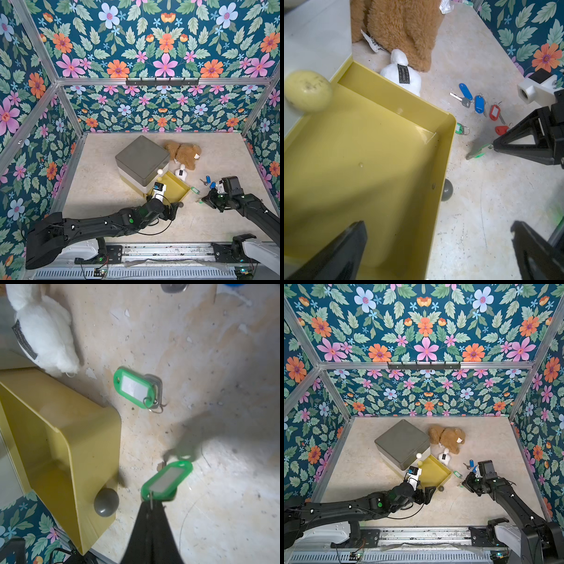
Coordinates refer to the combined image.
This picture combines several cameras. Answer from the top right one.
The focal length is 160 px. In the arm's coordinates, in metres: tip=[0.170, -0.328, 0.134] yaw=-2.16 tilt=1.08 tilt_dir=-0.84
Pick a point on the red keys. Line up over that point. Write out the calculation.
Red keys: at (493, 112)
Spot straight below the gripper: (400, 237)
Offset right in the image ≈ 0.195 m
Offset up in the image ≈ 0.252 m
Image right, in the arm's axes = (cos(yaw), sin(yaw)) = (cos(-2.16), sin(-2.16)) = (-0.556, -0.831)
Image up, in the arm's axes = (-sin(yaw), cos(yaw)) = (0.831, -0.556)
Move = offset right × image right + offset up × image up = 0.195 × (-0.556, -0.831) + 0.252 × (0.831, -0.556) = (0.101, -0.302) m
Goal = tip + move = (0.170, -0.328) + (0.101, -0.302) = (0.271, -0.630) m
Length of the move = √(0.101² + (-0.302)²) = 0.318 m
Already lined up (within 0.02 m)? 0.318 ≥ 0.02, so no
